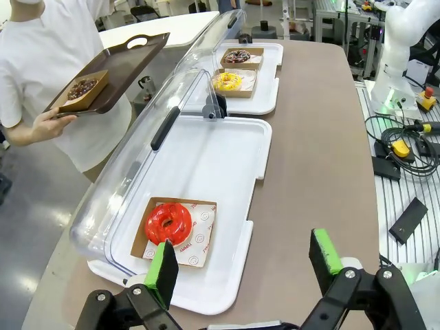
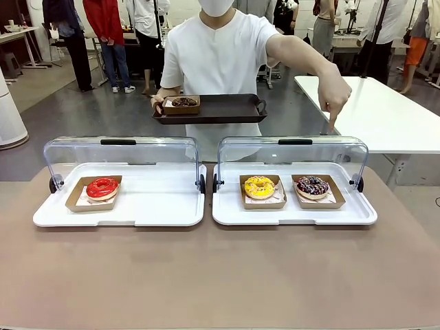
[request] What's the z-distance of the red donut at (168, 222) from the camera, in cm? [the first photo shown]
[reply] 45.4 centimeters
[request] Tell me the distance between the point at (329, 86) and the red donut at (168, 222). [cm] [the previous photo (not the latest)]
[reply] 62.6 centimeters
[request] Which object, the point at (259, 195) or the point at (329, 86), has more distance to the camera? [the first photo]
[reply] the point at (329, 86)
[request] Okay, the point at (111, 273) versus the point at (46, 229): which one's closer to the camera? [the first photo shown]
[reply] the point at (111, 273)
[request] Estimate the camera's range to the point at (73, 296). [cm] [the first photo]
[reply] 39.6 centimeters
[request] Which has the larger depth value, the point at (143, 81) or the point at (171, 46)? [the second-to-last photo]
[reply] the point at (143, 81)
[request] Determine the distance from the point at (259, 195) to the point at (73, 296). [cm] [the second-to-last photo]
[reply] 44.0 centimeters
